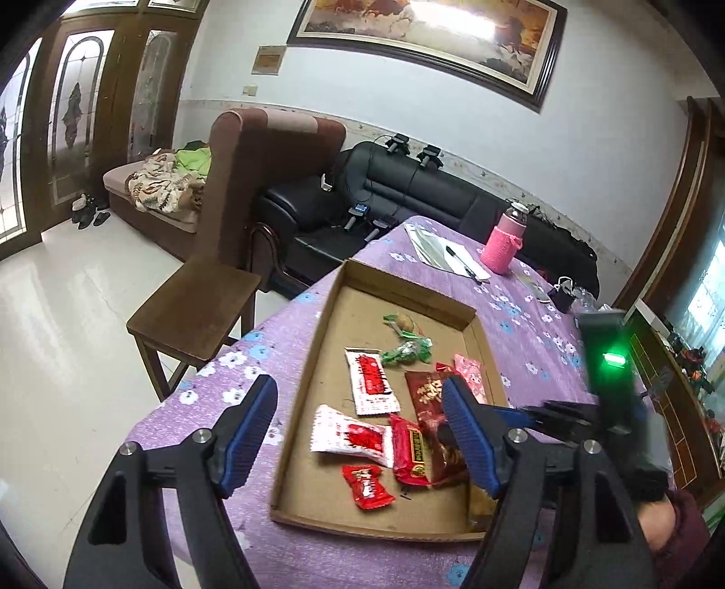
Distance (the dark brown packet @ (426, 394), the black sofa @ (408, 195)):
1.461 meters.
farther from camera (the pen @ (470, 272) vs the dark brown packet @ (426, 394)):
The pen.
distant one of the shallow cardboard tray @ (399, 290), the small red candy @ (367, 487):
The shallow cardboard tray.
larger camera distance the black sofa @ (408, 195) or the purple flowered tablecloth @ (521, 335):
The black sofa.
